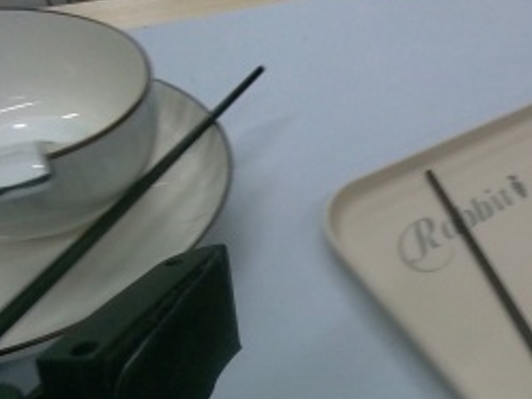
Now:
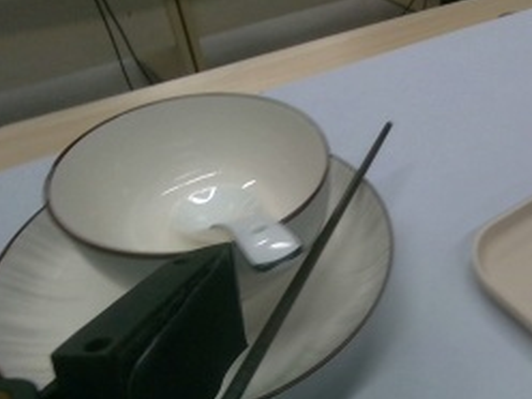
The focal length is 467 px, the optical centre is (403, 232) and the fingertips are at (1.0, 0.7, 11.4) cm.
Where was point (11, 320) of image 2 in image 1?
out of view
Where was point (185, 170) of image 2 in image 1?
out of view
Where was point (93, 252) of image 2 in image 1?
out of view
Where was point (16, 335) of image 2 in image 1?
out of view
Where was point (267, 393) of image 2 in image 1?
[36, 337]
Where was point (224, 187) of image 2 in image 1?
[42, 119]
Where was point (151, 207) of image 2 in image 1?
out of view
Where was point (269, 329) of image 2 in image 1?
[53, 270]
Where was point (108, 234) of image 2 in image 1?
out of view
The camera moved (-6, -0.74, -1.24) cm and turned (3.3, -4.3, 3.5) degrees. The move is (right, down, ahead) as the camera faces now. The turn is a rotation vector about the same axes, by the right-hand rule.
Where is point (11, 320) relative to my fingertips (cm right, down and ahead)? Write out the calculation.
In image 1: out of view, so can't triangulate
Depth ≈ 20.0 cm
Right of the camera ≈ -17.0 cm
Down from the camera ≈ 3.8 cm
From the fingertips = (right, down, depth) - fingertips = (-17.0, 3.8, 20.0) - (1.0, 0.7, 11.4) = (-18.0, 3.1, 8.6) cm
Between the fingers? no
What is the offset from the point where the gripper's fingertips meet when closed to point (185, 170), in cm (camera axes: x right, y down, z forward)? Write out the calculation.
In image 1: out of view, so can't triangulate
Depth ≈ 24.6 cm
Right of the camera = (x - centre x) * depth / focal length = (185 - 403) * 24.6 / 467 = -11.5 cm
Down from the camera = (y - centre y) * depth / focal length = (170 - 232) * 24.6 / 467 = -3.3 cm
From the fingertips = (right, down, depth) - fingertips = (-11.5, -3.3, 24.6) - (1.0, 0.7, 11.4) = (-12.5, -4.0, 13.2) cm
Between the fingers? no
